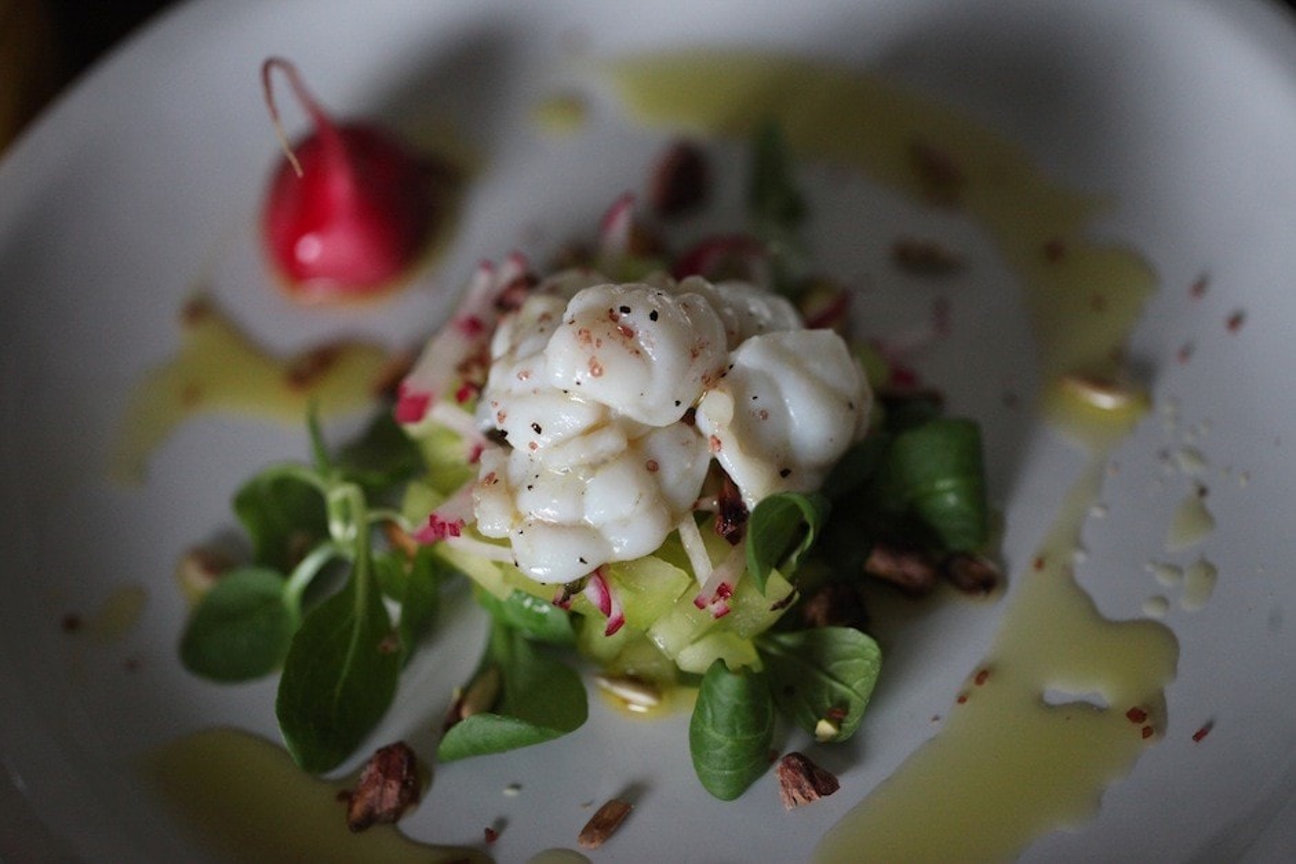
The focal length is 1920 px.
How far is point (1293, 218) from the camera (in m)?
0.296
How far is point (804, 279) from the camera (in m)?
0.314
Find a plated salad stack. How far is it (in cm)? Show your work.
Location: (611, 502)
Endpoints: (181, 651), (936, 397)
Span in pixels = sqrt((936 - 181)**2 + (651 - 397)**2) = 797 px
Physical span ~ 11.2 cm
Distance from the camera = focal length * physical span / span in pixels = 1920 * 11.2 / 797 = 27.0 cm
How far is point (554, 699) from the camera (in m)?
0.268
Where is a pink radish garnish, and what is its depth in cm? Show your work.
Location: (342, 204)
Endpoints: (287, 61), (370, 295)
Span in pixels = sqrt((370 - 287)**2 + (295 - 61)**2) = 248 px
Physical span ~ 4.2 cm
Distance from the camera = focal length * physical span / span in pixels = 1920 * 4.2 / 248 = 32.5 cm
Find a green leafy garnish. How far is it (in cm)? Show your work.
Location: (341, 657)
Endpoints: (319, 770), (357, 487)
Span in pixels = sqrt((357 - 319)**2 + (770 - 487)**2) = 286 px
Physical span ~ 4.0 cm
Distance from the camera = focal length * physical span / span in pixels = 1920 * 4.0 / 286 = 26.9 cm
